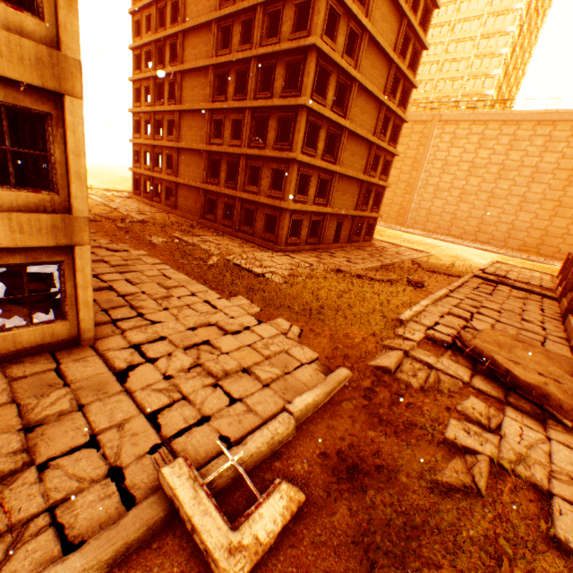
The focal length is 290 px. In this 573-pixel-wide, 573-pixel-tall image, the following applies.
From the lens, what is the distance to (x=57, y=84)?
5441 millimetres

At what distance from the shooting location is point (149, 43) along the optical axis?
2792 cm

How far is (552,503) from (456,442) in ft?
4.73

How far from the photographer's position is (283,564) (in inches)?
157

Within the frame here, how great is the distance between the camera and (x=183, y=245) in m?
17.0

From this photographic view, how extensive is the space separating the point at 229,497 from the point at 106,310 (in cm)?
731

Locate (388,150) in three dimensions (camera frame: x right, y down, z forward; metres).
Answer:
(9.62, -12.83, 27.11)

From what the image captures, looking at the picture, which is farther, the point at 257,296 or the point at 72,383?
the point at 257,296

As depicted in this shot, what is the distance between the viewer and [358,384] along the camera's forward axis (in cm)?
788

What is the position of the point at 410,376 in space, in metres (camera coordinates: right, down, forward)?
(3.44, 2.50, 7.95)

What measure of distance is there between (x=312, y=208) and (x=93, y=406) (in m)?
18.7

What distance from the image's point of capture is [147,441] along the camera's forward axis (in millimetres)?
5160

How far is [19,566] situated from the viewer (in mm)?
3385

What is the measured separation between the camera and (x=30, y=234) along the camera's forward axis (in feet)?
19.3

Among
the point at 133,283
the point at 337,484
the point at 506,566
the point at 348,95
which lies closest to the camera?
the point at 506,566

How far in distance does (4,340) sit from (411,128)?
194 feet

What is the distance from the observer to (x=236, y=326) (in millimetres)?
9617

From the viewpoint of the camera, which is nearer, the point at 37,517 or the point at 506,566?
the point at 506,566

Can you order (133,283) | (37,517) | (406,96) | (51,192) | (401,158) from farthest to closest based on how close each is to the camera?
(401,158) → (406,96) → (133,283) → (51,192) → (37,517)

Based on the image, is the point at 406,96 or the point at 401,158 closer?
the point at 406,96

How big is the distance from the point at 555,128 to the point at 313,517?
181ft

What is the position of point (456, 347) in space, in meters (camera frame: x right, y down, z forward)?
(5.56, 2.01, 9.38)

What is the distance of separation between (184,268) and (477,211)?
1898 inches
